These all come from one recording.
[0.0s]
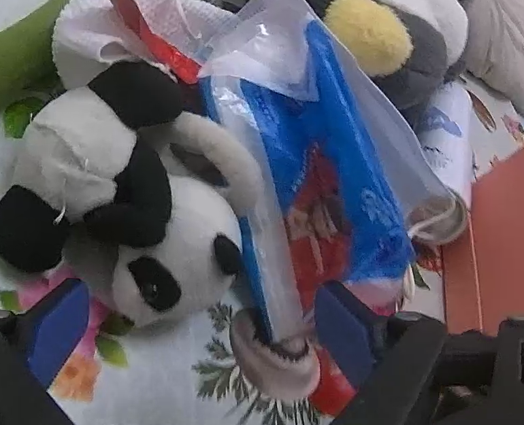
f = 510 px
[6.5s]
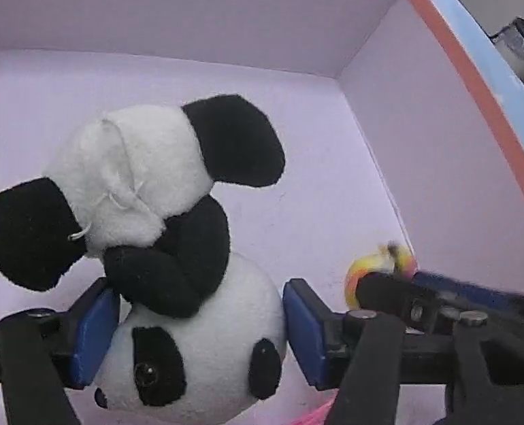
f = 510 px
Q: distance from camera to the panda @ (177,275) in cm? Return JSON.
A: {"estimate_cm": 13.4}
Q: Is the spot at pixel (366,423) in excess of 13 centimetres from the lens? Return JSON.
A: {"estimate": false}
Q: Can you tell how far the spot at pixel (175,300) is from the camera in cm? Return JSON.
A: {"estimate_cm": 13.2}
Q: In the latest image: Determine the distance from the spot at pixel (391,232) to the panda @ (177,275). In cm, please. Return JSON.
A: {"estimate_cm": 25.7}
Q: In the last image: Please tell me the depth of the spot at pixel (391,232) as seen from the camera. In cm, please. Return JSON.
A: {"estimate_cm": 36.4}
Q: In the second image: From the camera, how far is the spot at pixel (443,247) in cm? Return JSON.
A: {"estimate_cm": 33.7}
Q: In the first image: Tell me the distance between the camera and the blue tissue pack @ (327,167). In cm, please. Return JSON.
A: {"estimate_cm": 24.0}
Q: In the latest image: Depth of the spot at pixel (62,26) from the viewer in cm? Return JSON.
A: {"estimate_cm": 28.6}
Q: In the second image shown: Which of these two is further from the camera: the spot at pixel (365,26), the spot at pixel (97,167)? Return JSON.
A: {"estimate": "spot at pixel (365,26)"}
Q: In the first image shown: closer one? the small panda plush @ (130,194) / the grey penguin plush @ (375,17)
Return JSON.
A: {"estimate": "small panda plush"}
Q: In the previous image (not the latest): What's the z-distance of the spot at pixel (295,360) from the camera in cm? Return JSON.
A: {"estimate_cm": 26.2}
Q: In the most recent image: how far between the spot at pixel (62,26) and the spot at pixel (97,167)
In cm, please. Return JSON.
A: {"estimate_cm": 19.8}
